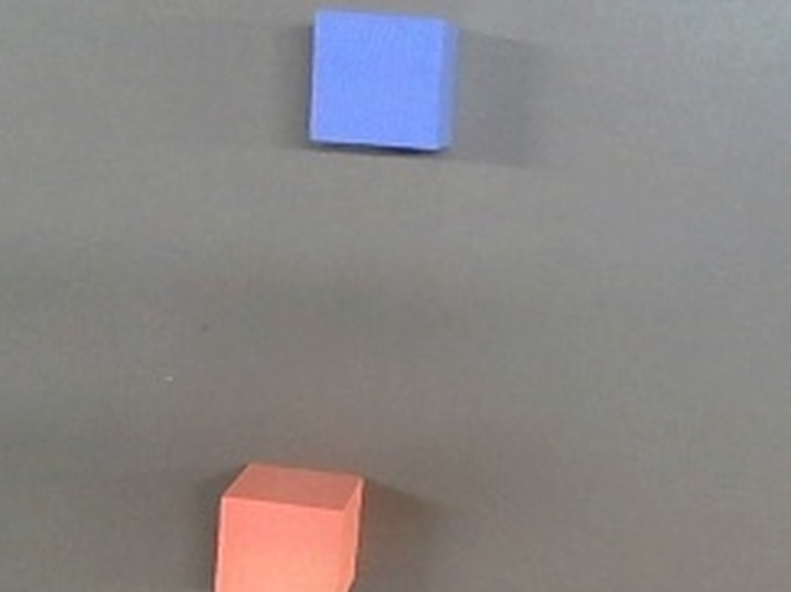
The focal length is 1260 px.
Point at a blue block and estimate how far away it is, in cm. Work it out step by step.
Position in the image: (379, 63)
Edge pixels: (315, 76), (454, 85)
Size in the image = sqrt((454 - 315)^2 + (85 - 76)^2) = 139 px
Real size ≈ 6.5 cm
Distance = focal length * real size / size in the image = 1260 * 6.5 / 139 = 58.9 cm
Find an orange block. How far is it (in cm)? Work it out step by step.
Position in the image: (284, 518)
Edge pixels: (219, 535), (355, 551)
Size in the image = sqrt((355 - 219)^2 + (551 - 535)^2) = 137 px
Real size ≈ 6.8 cm
Distance = focal length * real size / size in the image = 1260 * 6.8 / 137 = 62.5 cm
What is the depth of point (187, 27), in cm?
63.9
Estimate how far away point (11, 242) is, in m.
0.663
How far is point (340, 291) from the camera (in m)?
0.663
